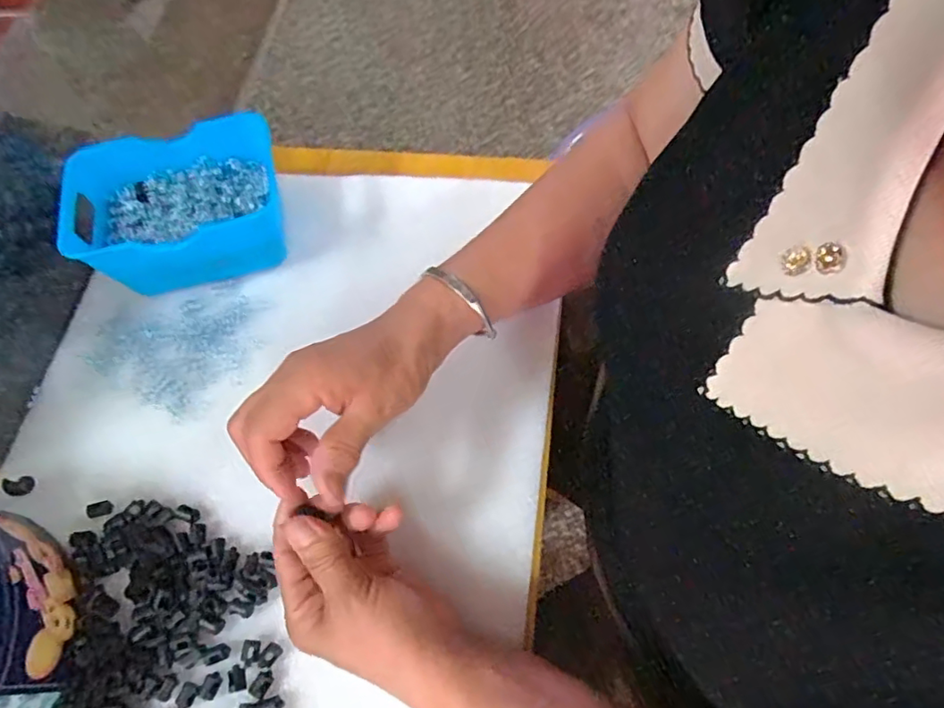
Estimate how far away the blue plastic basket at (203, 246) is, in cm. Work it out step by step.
Opposite edges: (56, 237), (279, 188)
Real span ≈ 17.4 cm
Span in pixels = sqrt((279 - 56)^2 + (237 - 188)^2) = 228 px
Focal length ≈ 570 px
Distance = focal length * real span / span in pixels = 570 * 17.4 / 228 = 43.5 cm
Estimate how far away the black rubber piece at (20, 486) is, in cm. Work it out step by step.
Opposite edges: (0, 489), (35, 485)
Real span ≈ 2.4 cm
Span in pixels = sqrt((35 - 0)^2 + (489 - 485)^2) = 35 px
Distance = focal length * real span / span in pixels = 570 * 2.4 / 35 = 39.1 cm
